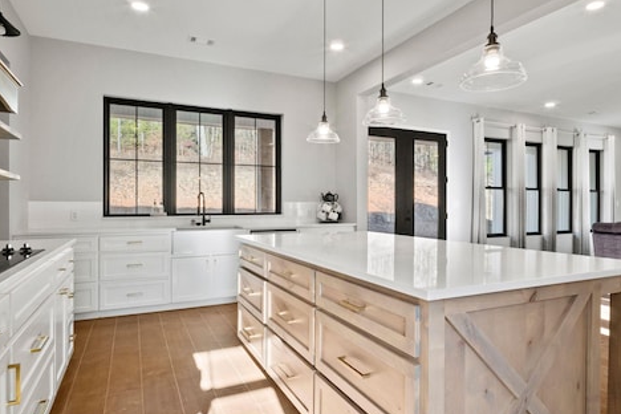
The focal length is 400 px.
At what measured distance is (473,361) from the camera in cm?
129

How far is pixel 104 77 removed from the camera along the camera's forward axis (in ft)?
15.3

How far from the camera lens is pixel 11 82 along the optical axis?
84.8 inches

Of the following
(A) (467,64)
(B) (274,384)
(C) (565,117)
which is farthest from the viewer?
(C) (565,117)

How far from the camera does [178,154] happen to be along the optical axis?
5.06 metres

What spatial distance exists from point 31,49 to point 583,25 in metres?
5.56

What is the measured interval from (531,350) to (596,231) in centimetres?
439

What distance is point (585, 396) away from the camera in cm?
151

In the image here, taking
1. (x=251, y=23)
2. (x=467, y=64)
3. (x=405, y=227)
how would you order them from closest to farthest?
(x=251, y=23) < (x=467, y=64) < (x=405, y=227)

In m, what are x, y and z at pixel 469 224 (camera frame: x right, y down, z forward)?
(2.66, 0.31, 6.60)

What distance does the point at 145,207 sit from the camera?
4886 mm

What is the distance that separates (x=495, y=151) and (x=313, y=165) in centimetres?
362

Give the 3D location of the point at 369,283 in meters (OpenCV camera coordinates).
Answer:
(0.22, 0.29, 1.48)

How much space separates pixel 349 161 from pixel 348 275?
158 inches

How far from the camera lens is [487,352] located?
1.30m

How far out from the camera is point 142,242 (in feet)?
14.0

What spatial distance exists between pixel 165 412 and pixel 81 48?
4.05m

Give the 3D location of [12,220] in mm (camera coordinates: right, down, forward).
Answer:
(-2591, 129, 3615)

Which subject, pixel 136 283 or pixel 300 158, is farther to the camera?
pixel 300 158

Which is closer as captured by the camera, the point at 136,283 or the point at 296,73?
the point at 136,283

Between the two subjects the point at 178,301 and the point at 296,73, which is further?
the point at 296,73

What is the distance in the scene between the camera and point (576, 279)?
1373 mm

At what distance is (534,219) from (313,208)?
14.8 feet
